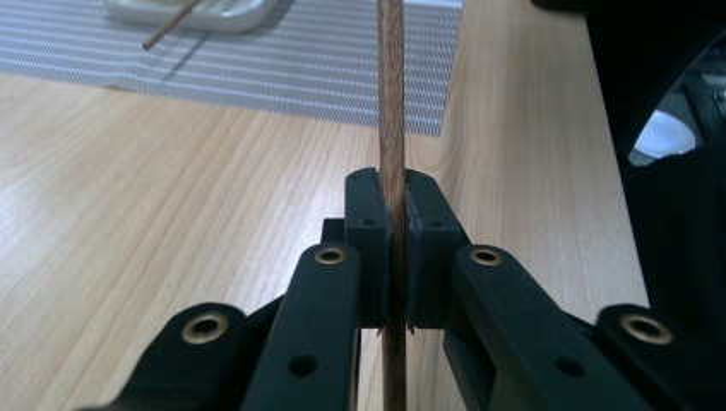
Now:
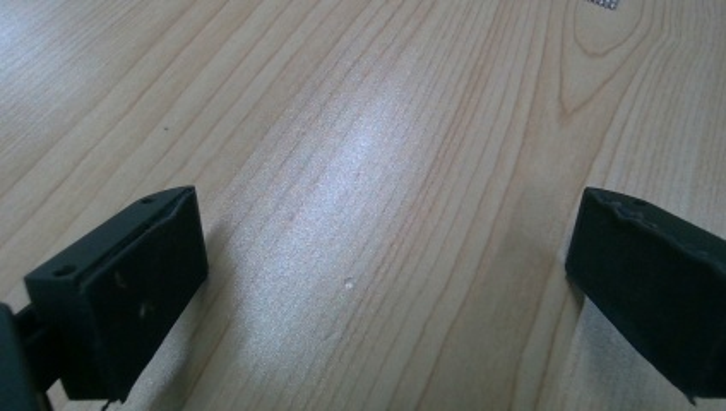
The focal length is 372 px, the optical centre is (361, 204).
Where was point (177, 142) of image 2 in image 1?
[177, 293]
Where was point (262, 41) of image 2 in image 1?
[221, 210]
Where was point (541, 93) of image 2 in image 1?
hidden
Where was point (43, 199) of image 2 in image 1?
[93, 355]
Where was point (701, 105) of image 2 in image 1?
[498, 186]
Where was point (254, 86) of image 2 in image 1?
[221, 242]
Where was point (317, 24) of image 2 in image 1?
[255, 190]
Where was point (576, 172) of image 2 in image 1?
hidden
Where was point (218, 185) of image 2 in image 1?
hidden
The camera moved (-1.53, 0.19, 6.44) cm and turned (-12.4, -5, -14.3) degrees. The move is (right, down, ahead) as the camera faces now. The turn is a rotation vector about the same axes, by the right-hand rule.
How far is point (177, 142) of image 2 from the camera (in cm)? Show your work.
In image 1: (177, 293)
Lens distortion: small
With the camera's turn undone = (177, 293) rotated by (12.4, 5, 14.3) degrees = (212, 168)
Parallax in x = 212 - 177 = 35 px
Pixels from centre = 212 - 361 = -149 px
Depth = (focal length * move right - pixels from centre * move ahead) / parallax = (372 * (-1.53) - (-149) * 6.44) / 35 = (-569.16 - (-959.56)) / 35 = 390.4 / 35 = 11.2 cm
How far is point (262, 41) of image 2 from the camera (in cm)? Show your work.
In image 1: (221, 210)
Lens distortion: small
With the camera's turn undone = (221, 210) rotated by (12.4, 5, 14.3) degrees = (266, 99)
Parallax in y = 99 - 41 = 58 px
Pixels from centre = 99 - 204 = -105 px
Depth = (focal length * move down - pixels from centre * move ahead) / parallax = (372 * 0.19 - (-105) * 6.44) / 58 = (70.68 - (-676.2)) / 58 = 746.88 / 58 = 12.9 cm
